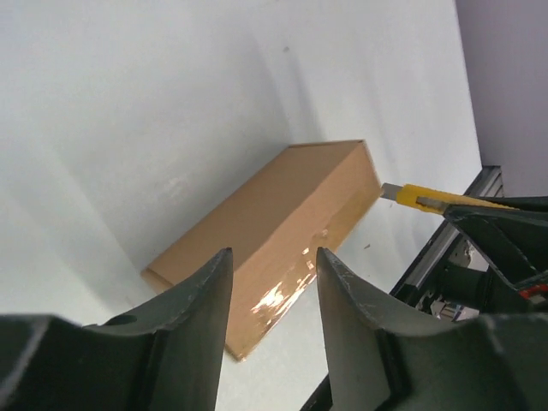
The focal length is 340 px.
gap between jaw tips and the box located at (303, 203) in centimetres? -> 8.3 centimeters.
